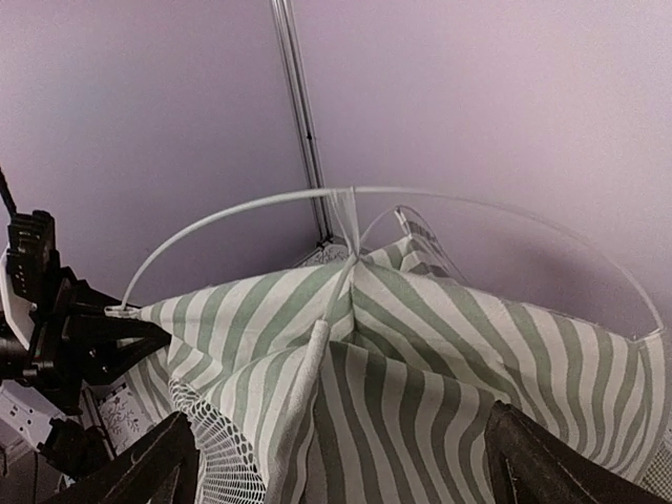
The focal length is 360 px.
I need to know which is nearer the camera, the spot at column 217, row 74 or the spot at column 167, row 454.
Answer:
spot at column 167, row 454
What distance separates the spot at column 129, row 479 from the camera, in inches? Number only.
Answer:
2.3
In three-dimensional space, how far apart are the spot at column 55, row 318 and the spot at column 217, row 74, in inches? Number only.
Answer:
23.5
